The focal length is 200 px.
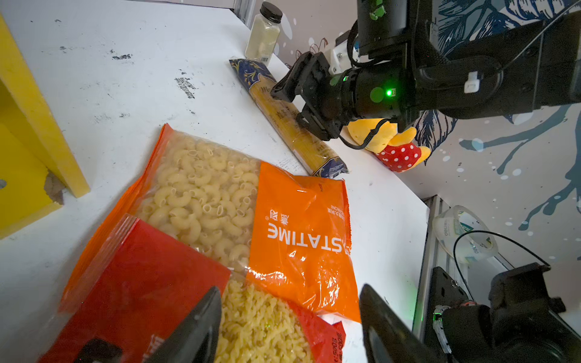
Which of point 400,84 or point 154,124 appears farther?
point 154,124

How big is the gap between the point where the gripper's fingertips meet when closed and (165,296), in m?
0.113

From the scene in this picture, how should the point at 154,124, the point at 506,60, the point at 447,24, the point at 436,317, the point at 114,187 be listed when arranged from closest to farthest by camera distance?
1. the point at 506,60
2. the point at 114,187
3. the point at 154,124
4. the point at 436,317
5. the point at 447,24

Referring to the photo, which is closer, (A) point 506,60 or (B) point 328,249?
(A) point 506,60

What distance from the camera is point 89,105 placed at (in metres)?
0.246

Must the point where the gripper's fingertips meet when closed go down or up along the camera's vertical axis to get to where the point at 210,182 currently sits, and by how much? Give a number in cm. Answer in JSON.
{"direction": "up", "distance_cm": 4.6}

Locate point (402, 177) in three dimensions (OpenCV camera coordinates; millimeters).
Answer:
(308, 0, 556)

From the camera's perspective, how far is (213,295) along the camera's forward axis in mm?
86

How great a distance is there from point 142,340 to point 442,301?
1.313 feet

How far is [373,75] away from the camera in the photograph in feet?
0.718

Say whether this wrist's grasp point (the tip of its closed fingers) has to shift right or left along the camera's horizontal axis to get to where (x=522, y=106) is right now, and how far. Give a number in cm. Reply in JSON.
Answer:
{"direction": "right", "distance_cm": 17.4}

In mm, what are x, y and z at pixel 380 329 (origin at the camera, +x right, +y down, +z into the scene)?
(33, 52, 75)

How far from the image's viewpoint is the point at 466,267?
1.342 ft

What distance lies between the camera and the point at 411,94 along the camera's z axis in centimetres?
20.4

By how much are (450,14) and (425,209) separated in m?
0.360

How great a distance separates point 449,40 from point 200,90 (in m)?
0.466

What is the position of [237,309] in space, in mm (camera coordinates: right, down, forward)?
(-42, 101, 167)

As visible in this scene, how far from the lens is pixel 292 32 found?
557 millimetres

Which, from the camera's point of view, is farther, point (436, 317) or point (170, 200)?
point (436, 317)

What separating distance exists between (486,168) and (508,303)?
0.328 m

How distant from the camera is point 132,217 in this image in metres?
0.169

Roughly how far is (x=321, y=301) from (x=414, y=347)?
0.551 ft

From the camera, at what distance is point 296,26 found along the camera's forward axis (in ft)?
1.783

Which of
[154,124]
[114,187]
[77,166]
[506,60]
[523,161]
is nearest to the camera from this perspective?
[506,60]

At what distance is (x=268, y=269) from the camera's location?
0.649ft

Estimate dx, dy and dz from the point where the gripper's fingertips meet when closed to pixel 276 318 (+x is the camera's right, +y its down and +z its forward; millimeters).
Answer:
(-12, 64, 81)

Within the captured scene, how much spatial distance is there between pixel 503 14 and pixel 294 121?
1.250ft
